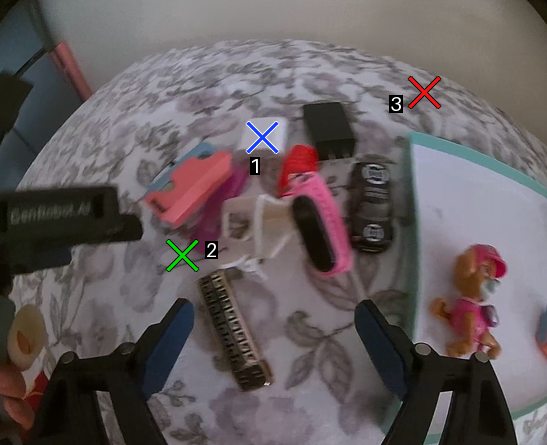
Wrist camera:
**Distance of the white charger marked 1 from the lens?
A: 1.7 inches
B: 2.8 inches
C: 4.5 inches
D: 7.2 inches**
D

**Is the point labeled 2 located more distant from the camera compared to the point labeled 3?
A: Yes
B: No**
B

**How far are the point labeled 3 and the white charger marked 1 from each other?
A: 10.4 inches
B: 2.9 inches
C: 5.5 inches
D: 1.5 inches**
A

